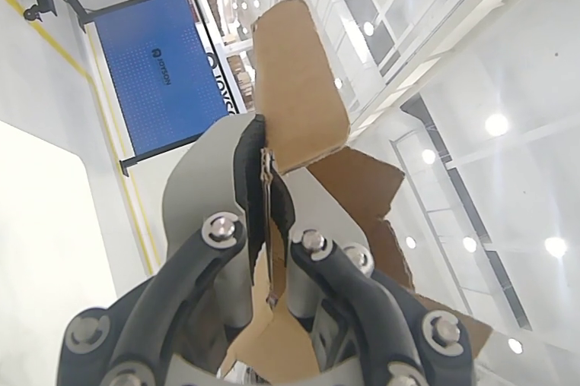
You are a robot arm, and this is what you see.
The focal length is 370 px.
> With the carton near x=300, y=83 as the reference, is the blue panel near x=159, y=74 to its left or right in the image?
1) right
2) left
2
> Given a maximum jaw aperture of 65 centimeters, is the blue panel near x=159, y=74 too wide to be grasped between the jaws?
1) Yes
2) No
1
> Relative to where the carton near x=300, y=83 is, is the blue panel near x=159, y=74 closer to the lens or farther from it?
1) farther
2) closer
1
